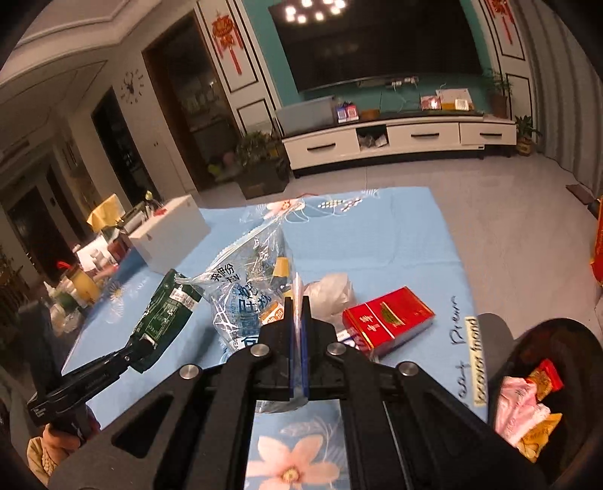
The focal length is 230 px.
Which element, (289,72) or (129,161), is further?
(129,161)

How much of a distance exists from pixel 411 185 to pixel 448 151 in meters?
0.609

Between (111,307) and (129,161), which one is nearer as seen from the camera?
(111,307)

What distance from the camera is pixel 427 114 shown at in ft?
4.483

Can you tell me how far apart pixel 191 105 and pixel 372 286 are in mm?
3301

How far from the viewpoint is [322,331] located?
9.5cm

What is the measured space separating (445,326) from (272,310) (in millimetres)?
208

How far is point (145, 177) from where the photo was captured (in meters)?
2.907

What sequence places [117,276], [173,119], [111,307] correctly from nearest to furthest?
1. [111,307]
2. [117,276]
3. [173,119]

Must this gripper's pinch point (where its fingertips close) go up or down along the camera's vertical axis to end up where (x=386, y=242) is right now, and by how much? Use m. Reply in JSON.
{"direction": "up", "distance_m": 0.040}

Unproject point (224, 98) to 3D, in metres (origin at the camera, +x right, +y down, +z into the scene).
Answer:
(-0.738, -1.463, 1.907)

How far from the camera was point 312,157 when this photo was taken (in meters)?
1.809

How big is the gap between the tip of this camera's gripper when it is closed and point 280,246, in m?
0.047

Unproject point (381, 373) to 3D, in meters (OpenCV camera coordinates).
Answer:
(0.029, 0.045, 0.069)

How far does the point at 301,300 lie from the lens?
4.42 inches

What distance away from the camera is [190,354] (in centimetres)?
29.3

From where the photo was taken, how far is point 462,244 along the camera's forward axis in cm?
82.9

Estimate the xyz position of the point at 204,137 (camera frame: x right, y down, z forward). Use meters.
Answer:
(-1.407, -1.600, 2.995)

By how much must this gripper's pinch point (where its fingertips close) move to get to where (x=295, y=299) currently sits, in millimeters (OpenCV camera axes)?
(-3, -10, -17)

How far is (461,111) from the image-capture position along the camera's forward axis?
4.184ft

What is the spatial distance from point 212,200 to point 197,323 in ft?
7.301

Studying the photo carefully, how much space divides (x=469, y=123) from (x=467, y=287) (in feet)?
5.860

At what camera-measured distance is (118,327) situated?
38.6 cm

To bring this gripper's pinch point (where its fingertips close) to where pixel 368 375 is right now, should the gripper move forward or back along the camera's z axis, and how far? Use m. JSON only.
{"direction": "back", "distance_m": 0.066}

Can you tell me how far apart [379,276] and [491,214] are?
1084 millimetres

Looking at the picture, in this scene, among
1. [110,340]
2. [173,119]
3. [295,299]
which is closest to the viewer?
[295,299]

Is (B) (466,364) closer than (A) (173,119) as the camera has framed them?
Yes
